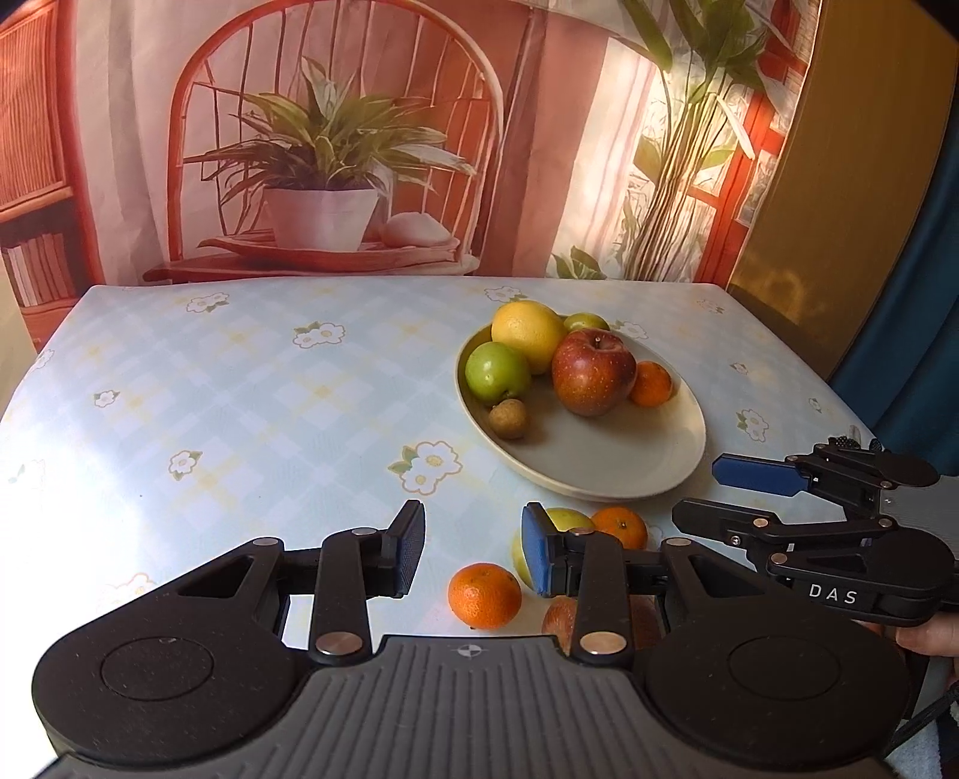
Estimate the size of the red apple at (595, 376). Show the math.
True span ~ 5.8 cm
Edges: (566, 336), (615, 404)
Span in pixels = sqrt((615 - 566)**2 + (404 - 336)**2) = 84 px
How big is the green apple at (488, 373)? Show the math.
True span ~ 4.3 cm
Edges: (466, 381), (526, 361)
Span in pixels = sqrt((526 - 466)**2 + (381 - 361)**2) = 63 px
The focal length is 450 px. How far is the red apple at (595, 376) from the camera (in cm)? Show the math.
Depth = focal length * true span / span in pixels = 450 * 5.8 / 84 = 31.1 cm
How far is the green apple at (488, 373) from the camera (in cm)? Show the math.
Depth = focal length * true span / span in pixels = 450 * 4.3 / 63 = 30.7 cm
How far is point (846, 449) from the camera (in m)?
0.193
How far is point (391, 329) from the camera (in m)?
0.386
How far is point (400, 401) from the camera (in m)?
0.321
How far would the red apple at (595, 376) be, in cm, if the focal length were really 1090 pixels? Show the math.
Depth = focal length * true span / span in pixels = 1090 * 5.8 / 84 = 75.3 cm
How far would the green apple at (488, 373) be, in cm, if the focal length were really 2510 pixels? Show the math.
Depth = focal length * true span / span in pixels = 2510 * 4.3 / 63 = 171.3 cm
